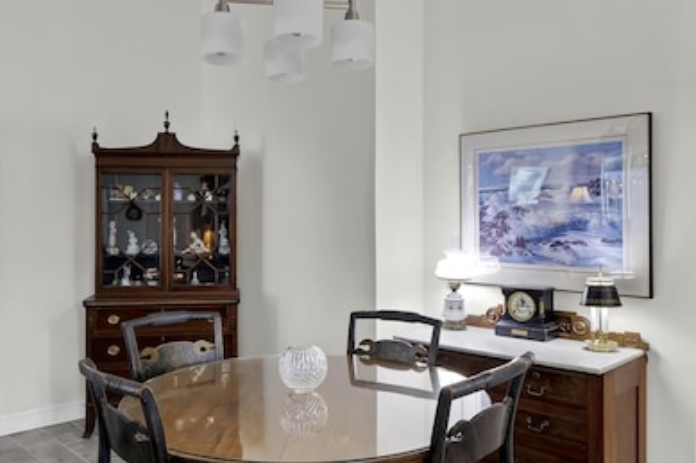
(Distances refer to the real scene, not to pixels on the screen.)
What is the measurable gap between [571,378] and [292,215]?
212 centimetres

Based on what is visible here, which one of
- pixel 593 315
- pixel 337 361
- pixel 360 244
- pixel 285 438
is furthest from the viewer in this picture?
pixel 360 244

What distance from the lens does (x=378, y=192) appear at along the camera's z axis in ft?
11.9

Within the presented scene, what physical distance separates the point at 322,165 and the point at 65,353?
219 centimetres

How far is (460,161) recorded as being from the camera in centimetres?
369

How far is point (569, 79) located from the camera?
10.8 feet

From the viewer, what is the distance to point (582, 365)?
2692mm

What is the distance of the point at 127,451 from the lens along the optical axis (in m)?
1.66

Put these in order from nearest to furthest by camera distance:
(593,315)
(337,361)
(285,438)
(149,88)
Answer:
(285,438)
(337,361)
(593,315)
(149,88)

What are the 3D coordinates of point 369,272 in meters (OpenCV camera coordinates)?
(0.12, 0.24, 3.67)

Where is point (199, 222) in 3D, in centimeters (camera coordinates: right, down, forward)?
(-102, -6, 431)

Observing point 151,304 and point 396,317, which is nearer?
point 396,317

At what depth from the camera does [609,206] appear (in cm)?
313

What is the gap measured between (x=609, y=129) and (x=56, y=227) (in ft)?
11.3

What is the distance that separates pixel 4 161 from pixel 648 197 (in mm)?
3750

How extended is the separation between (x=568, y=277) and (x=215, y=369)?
185 cm

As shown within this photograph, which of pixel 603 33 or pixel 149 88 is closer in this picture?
pixel 603 33

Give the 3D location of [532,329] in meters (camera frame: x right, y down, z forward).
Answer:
(0.91, 0.49, 3.17)

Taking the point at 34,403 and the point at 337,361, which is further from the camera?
the point at 34,403

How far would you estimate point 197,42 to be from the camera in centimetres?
492

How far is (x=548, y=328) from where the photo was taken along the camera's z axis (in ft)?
10.3

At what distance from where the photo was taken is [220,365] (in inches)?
100

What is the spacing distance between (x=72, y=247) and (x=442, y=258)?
2510mm
